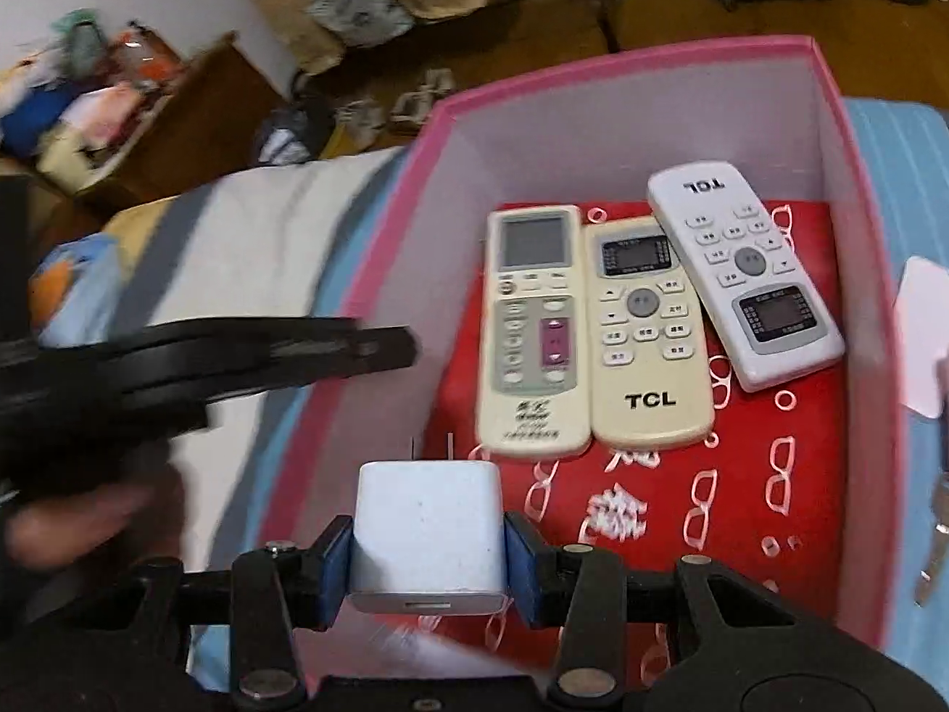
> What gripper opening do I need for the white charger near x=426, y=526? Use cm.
3.5
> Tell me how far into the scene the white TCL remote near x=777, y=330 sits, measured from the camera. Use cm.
19.9
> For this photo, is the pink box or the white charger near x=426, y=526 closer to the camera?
white charger
